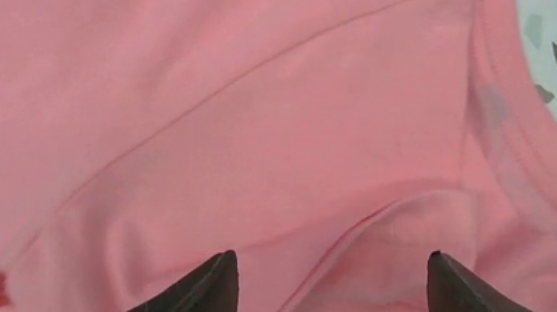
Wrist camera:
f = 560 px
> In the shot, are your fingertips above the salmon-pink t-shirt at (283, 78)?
no
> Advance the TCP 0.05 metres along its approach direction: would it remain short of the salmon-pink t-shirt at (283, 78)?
yes
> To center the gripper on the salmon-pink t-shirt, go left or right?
left
